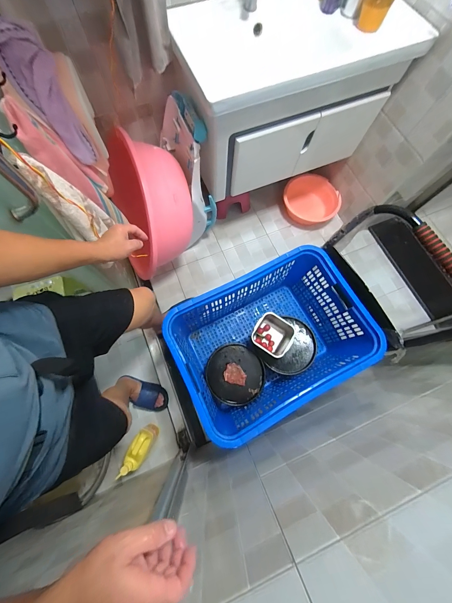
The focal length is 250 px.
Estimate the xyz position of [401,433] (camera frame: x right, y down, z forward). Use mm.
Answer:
(401, 298, 612)

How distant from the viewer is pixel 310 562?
387 millimetres

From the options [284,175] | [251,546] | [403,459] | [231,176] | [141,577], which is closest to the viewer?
[141,577]

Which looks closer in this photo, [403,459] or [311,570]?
[311,570]

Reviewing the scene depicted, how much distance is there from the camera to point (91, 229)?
24.88 inches

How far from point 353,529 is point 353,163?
1453 millimetres

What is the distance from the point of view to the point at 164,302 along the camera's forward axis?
135.1cm

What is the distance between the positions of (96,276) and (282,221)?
1.084 meters

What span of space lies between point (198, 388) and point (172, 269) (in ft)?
2.522

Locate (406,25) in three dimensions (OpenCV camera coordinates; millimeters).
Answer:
(598, -921, 779)

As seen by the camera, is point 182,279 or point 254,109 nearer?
point 254,109

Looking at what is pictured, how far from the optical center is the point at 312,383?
0.822 metres

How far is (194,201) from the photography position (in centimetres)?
103.5

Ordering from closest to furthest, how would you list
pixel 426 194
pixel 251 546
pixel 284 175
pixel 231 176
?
pixel 251 546
pixel 231 176
pixel 284 175
pixel 426 194

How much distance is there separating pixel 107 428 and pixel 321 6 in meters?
1.584

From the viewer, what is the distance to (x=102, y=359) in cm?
128.1

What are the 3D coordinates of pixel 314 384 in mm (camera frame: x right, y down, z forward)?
(276, 256, 816)

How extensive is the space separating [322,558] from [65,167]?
3.106 feet

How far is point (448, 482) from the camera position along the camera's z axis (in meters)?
0.423

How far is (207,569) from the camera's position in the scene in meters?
0.449

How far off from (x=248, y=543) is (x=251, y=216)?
140.0 centimetres

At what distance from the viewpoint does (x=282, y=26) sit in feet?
2.731

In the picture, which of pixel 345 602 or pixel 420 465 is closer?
pixel 345 602
